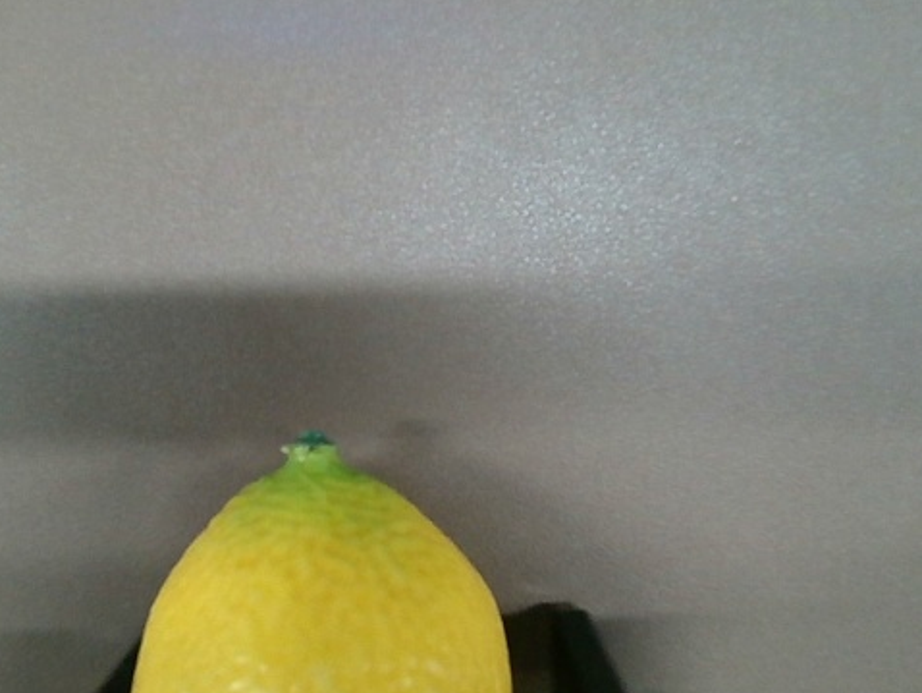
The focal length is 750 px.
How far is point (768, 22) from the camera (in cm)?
13.5
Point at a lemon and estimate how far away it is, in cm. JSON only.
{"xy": [323, 668], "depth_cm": 9.5}
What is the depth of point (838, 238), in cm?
13.9
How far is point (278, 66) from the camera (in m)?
0.135
